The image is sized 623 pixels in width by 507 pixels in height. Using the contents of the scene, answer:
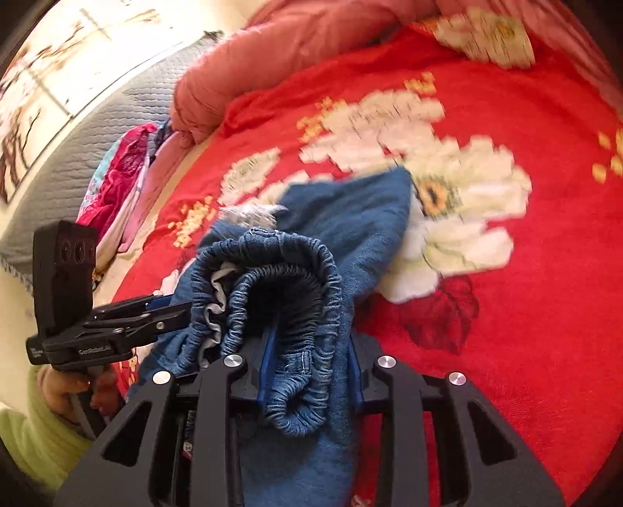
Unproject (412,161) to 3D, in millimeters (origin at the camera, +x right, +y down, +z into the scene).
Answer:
(86, -79, 174)

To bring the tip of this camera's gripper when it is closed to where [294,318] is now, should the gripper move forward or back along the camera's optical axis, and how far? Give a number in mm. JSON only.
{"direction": "back", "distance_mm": 27}

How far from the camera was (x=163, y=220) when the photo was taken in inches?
16.40

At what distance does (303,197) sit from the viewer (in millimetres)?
183

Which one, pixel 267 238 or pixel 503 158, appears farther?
pixel 503 158

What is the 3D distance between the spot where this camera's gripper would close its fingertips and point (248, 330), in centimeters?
4.1

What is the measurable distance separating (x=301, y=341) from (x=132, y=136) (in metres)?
1.031

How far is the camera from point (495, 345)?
0.263 feet

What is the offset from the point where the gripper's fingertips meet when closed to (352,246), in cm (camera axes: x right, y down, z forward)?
(2.3, -4.2, 0.4)

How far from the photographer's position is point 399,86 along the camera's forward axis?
25.2 centimetres

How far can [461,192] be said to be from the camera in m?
0.136

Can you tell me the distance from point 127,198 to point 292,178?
0.719 meters

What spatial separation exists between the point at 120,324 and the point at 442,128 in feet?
0.992

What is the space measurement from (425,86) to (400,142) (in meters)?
0.136

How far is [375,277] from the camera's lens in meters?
0.119

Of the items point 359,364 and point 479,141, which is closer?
point 359,364

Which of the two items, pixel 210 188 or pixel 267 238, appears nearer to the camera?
pixel 267 238

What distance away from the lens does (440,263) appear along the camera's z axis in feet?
0.391

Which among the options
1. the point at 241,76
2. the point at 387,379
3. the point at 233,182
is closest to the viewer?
the point at 387,379

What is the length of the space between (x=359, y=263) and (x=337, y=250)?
2.1cm

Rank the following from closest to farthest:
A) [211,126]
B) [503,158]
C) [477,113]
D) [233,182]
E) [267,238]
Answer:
1. [267,238]
2. [503,158]
3. [477,113]
4. [233,182]
5. [211,126]

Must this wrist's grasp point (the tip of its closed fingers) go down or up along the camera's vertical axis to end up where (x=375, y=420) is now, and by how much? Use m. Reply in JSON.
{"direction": "down", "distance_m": 0.040}

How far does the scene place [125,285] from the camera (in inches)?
14.37

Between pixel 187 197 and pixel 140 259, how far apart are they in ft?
0.522

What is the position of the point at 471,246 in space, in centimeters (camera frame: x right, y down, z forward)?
(9.3, -0.6, 11.4)

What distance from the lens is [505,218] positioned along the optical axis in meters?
0.110

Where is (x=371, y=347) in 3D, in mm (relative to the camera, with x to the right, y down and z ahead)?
(25, 37, 90)
